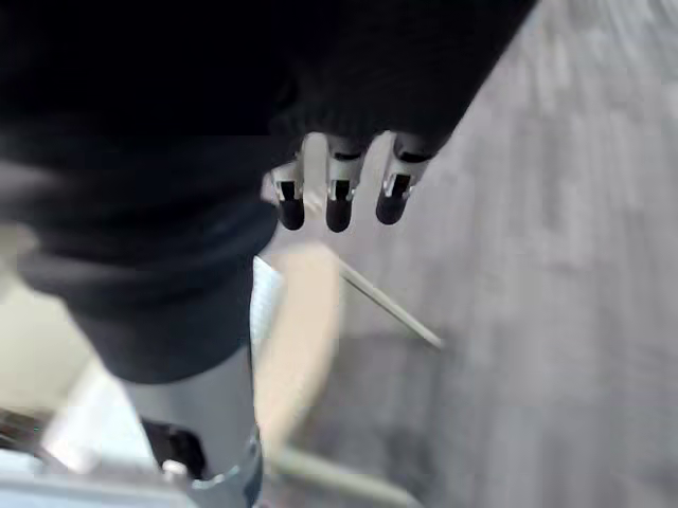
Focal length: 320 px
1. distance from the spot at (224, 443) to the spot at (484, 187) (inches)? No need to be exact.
40 in
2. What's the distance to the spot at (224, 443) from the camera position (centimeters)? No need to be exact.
9 cm
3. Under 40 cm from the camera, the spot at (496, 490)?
Nope
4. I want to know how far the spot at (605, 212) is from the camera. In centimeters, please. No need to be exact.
67 cm
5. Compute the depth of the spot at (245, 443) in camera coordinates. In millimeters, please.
102 mm
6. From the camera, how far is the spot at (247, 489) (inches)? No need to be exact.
4 in
